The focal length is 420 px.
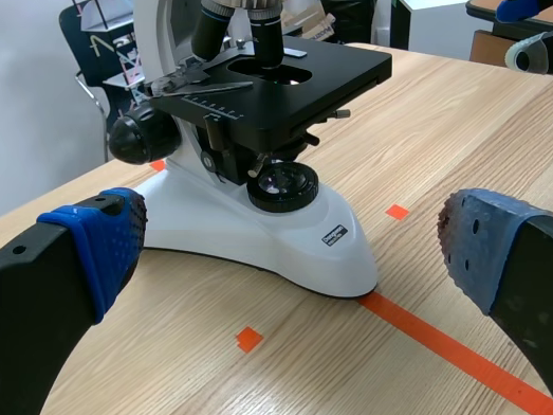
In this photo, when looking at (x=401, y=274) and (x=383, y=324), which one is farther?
(x=401, y=274)

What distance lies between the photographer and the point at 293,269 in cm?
36.4

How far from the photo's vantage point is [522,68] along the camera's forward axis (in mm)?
298

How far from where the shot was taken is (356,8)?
85.74 inches

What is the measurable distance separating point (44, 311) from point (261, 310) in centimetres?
30.0

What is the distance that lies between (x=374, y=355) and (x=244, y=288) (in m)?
0.132

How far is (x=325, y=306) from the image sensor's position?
1.205ft

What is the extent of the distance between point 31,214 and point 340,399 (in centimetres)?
45.3

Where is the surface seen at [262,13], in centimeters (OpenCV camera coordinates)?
(-0.9, -13.1, 28.1)

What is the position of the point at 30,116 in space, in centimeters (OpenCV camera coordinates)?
(-79.5, -29.2, 130.3)

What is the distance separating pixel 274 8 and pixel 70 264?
0.806 feet

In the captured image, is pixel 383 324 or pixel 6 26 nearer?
pixel 383 324

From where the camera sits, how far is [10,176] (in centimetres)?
132.5

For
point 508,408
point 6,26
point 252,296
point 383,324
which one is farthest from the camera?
point 6,26

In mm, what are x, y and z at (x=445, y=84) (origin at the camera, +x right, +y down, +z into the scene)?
(275, -201, 687)

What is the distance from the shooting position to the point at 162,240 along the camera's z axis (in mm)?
420

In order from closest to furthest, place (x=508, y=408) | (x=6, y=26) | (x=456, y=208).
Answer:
(x=456, y=208)
(x=508, y=408)
(x=6, y=26)

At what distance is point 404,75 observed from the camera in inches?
28.80

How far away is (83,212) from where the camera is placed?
3.67 inches

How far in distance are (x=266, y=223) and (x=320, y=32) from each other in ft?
6.837

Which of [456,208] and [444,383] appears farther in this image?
[444,383]

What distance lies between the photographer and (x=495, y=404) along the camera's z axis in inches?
11.32

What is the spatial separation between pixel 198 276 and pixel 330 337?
145 millimetres
